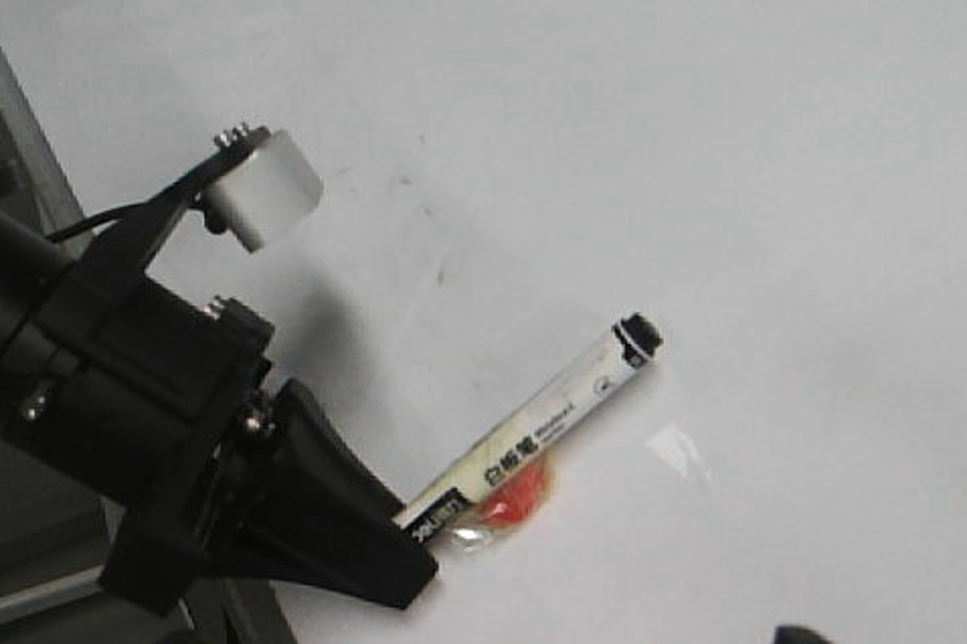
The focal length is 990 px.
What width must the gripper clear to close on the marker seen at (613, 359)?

About 1.5 cm, judging by the image.

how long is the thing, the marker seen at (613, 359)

My estimate is 10.3 cm.

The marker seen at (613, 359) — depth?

About 30.7 cm.

